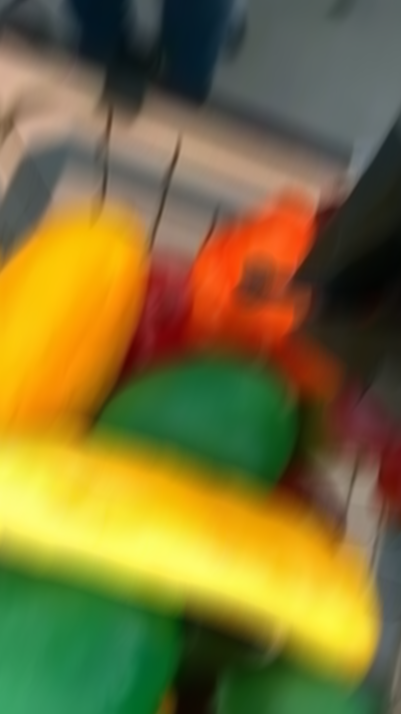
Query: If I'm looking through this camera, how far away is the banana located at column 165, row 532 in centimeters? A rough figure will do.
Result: 14
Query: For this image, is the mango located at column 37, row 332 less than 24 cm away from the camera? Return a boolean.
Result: True
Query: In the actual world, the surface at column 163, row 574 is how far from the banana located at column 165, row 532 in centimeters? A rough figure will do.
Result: 1
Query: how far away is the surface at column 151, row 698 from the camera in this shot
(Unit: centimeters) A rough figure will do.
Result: 15
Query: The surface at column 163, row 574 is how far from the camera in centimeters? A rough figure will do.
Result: 14
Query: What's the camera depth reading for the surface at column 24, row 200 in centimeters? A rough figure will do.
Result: 32
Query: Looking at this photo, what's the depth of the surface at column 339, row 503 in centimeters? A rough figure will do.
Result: 32
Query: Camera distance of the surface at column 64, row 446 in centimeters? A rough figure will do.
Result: 15
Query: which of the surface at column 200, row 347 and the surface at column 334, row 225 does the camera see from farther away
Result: surface at column 200, row 347
